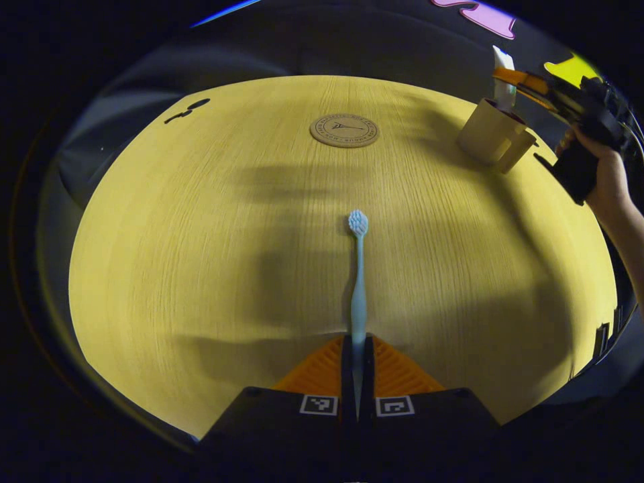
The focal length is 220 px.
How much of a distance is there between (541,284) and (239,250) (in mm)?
319

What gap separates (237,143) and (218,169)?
0.174 feet

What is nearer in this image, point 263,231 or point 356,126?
point 263,231

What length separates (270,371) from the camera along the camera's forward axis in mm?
127

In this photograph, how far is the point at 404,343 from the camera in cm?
13.3

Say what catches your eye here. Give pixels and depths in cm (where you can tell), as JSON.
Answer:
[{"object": "light blue toothbrush", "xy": [358, 282], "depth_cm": 15.2}, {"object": "beige cup", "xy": [490, 131], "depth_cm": 17.7}, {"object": "wooden table", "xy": [199, 255], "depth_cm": 16.8}, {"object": "white toothpaste tube", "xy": [504, 94]}, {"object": "round brown coaster", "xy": [344, 129], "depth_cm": 24.0}]

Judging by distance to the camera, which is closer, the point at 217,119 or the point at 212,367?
the point at 212,367

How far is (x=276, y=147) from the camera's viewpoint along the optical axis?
22.6 centimetres

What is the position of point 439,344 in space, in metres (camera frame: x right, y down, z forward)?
(0.088, 0.092, 0.130)

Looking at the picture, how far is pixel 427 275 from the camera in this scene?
157mm

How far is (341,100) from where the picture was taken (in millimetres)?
284

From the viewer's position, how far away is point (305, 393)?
2.87 inches

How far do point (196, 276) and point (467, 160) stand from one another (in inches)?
13.68

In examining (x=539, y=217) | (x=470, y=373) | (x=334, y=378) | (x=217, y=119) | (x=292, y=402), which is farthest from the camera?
(x=217, y=119)

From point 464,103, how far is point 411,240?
0.497m

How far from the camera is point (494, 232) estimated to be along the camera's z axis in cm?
17.4

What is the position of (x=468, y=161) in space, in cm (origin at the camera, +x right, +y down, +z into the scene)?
(19.4, -12.9, 22.4)

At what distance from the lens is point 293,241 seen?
0.173m
